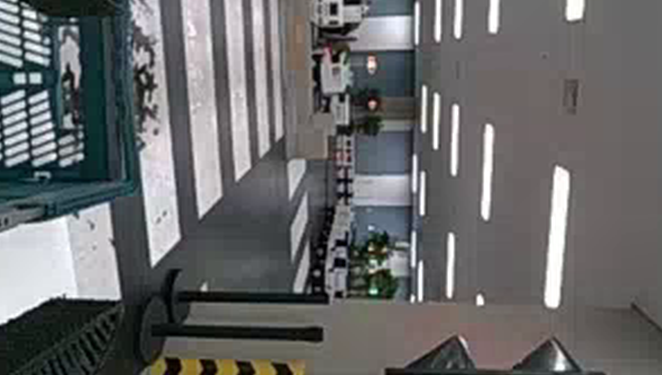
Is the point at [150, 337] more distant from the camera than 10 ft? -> No.
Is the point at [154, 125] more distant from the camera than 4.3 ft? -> Yes.
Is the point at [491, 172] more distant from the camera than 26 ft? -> No.
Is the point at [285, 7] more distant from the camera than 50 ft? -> No.
